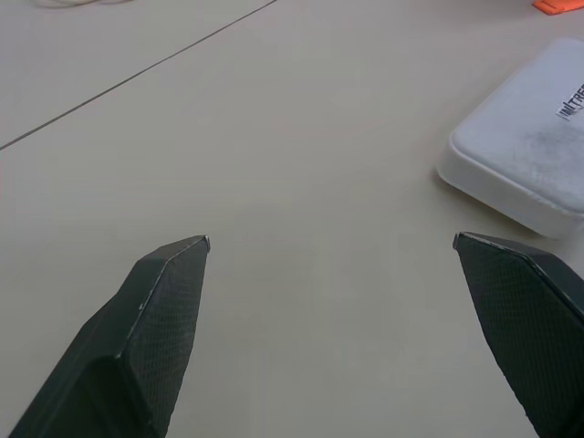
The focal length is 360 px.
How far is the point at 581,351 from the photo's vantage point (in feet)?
0.19

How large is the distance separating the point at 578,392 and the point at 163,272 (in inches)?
2.98

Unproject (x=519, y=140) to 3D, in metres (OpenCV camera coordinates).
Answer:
(0.121, -0.042, 0.189)

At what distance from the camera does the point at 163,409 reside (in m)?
0.07

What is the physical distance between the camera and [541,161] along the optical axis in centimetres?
18.0

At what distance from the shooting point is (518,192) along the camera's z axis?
177 mm

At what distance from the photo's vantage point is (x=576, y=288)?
0.06 m

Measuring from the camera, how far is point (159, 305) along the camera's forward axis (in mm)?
67

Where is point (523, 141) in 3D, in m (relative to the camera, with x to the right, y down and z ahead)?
(0.123, -0.042, 0.188)

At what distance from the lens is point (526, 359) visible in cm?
7.1

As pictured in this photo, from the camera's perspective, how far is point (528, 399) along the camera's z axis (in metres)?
0.07

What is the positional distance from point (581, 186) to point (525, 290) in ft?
0.45

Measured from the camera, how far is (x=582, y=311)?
0.06 meters

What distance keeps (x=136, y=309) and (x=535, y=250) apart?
8.1 cm

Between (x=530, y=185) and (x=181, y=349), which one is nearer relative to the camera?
(x=181, y=349)

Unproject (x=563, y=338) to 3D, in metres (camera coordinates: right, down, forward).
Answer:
(0.047, 0.020, 0.062)

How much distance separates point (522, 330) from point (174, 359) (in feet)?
0.23

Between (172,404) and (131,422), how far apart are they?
0.01 meters
